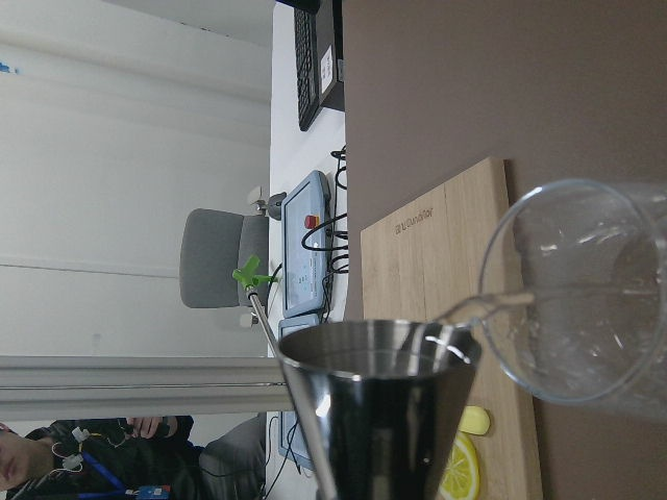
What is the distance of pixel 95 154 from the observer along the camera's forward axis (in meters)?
2.407

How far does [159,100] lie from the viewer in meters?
2.447

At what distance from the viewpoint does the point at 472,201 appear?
436 mm

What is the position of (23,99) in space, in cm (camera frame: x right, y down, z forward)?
(-148.2, -73.3, 230.1)

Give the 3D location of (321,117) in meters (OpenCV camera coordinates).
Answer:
(-0.028, -0.308, 1.100)

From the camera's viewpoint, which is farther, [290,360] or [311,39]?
[311,39]

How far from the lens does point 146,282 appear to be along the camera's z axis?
7.793 ft

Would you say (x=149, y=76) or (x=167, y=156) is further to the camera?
(x=167, y=156)

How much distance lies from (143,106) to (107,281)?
90.4cm

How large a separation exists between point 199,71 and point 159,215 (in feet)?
2.422

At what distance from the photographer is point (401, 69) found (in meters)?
0.604

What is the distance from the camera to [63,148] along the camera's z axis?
7.684 feet

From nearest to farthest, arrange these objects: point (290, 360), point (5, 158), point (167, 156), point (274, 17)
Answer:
point (290, 360) < point (274, 17) < point (5, 158) < point (167, 156)

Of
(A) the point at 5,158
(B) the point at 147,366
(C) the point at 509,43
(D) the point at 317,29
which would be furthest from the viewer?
(A) the point at 5,158

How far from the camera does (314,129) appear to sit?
1.134 m

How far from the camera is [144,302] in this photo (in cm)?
235.1

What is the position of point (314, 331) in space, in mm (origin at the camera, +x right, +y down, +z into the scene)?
(-10, 39, 239)

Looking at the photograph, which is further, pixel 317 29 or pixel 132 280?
pixel 132 280

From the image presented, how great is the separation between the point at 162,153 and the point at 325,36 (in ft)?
6.020

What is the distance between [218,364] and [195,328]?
6.497 ft

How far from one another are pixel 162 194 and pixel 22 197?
2.026ft

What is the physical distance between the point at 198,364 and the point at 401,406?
1.393ft

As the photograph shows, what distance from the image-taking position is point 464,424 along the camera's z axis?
1.343 feet
